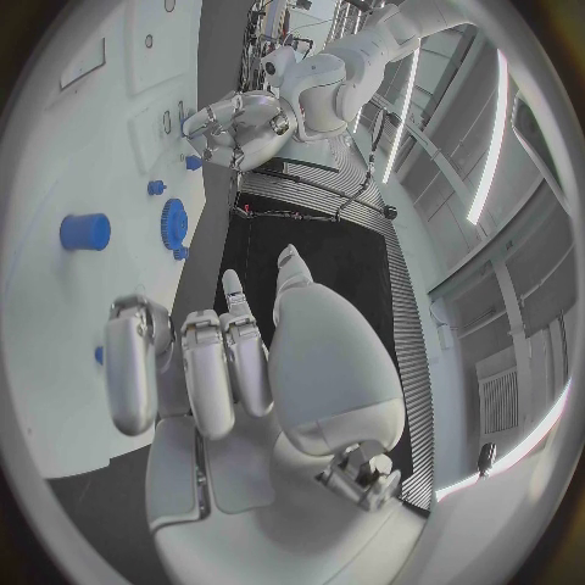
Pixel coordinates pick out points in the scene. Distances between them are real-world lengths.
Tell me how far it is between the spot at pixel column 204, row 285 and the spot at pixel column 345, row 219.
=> Approx. 115.2 cm.
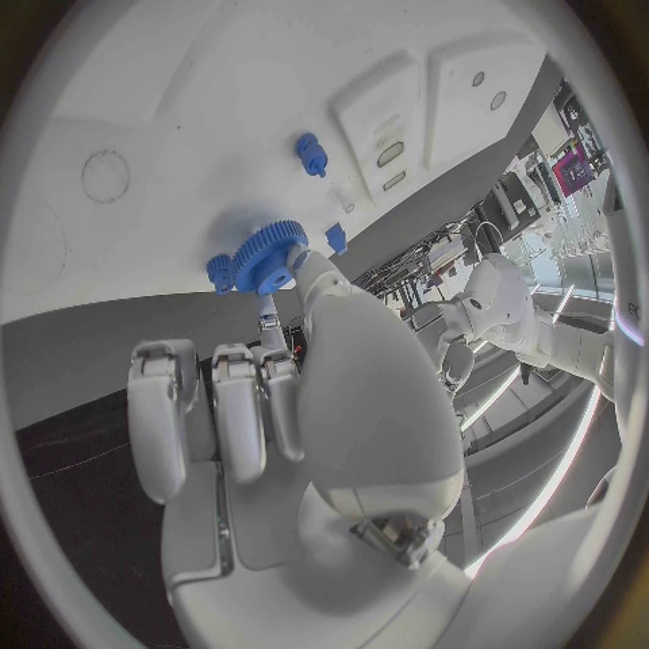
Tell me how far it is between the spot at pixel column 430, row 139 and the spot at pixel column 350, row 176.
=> Approx. 7.7 cm.
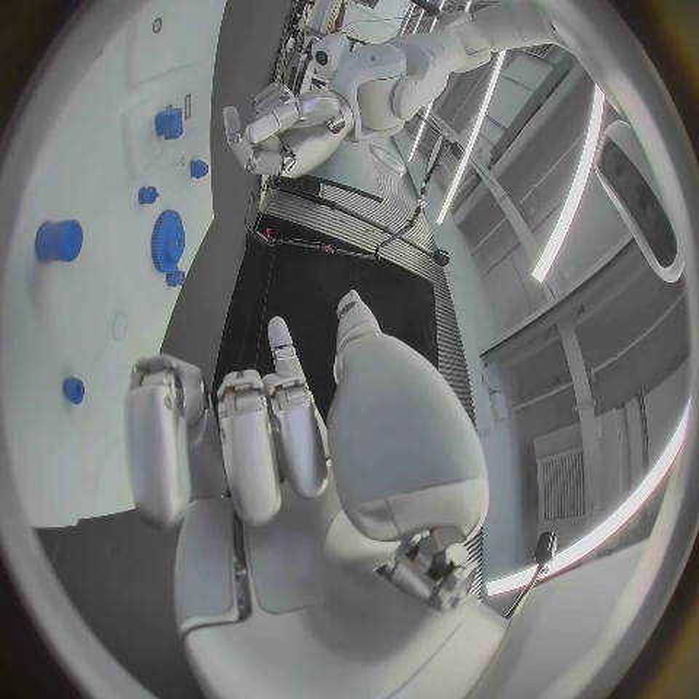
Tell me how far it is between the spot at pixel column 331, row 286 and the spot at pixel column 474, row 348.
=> Approx. 157.7 cm.
